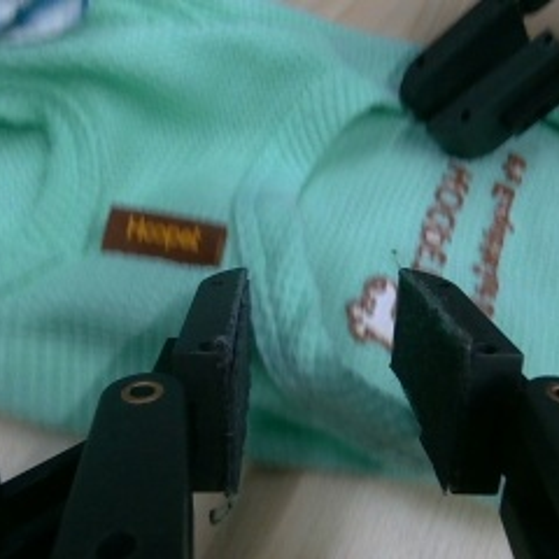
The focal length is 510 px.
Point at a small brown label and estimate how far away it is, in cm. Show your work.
Location: (147, 234)
Opposite edges: (107, 228), (222, 246)
Apparent size = sqrt((222 - 107)^2 + (246 - 228)^2) = 116 px
Actual size ≈ 2.7 cm
Depth = focal length * actual size / apparent size = 510 * 2.7 / 116 = 11.9 cm
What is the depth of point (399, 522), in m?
0.12
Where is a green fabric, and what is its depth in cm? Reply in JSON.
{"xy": [208, 110], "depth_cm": 14.2}
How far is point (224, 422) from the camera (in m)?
0.07
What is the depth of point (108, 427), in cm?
6.2
